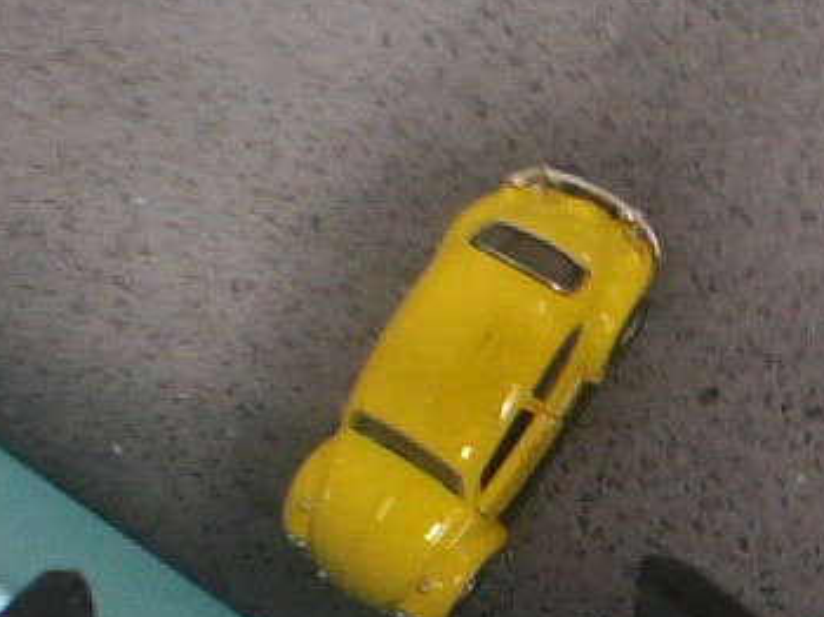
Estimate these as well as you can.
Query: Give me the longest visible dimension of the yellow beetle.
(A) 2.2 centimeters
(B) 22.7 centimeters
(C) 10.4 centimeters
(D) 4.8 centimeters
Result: C
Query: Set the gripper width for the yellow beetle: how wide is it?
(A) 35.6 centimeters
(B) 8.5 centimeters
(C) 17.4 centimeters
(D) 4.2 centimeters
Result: D
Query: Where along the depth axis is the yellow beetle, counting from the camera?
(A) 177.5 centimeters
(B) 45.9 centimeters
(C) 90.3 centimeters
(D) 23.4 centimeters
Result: D
